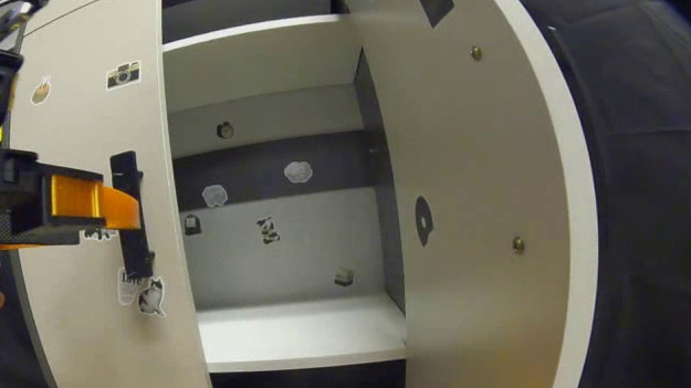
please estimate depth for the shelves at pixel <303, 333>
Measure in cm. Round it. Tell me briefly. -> The shelves at pixel <303, 333> is at a depth of 44 centimeters.
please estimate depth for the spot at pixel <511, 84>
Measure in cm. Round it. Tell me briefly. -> The spot at pixel <511, 84> is at a depth of 13 centimeters.
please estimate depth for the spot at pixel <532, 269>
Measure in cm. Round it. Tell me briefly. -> The spot at pixel <532, 269> is at a depth of 13 centimeters.
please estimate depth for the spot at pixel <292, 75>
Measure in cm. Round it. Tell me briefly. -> The spot at pixel <292, 75> is at a depth of 60 centimeters.
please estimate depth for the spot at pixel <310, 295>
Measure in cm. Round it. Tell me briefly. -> The spot at pixel <310, 295> is at a depth of 63 centimeters.
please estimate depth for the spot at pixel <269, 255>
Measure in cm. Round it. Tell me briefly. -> The spot at pixel <269, 255> is at a depth of 63 centimeters.
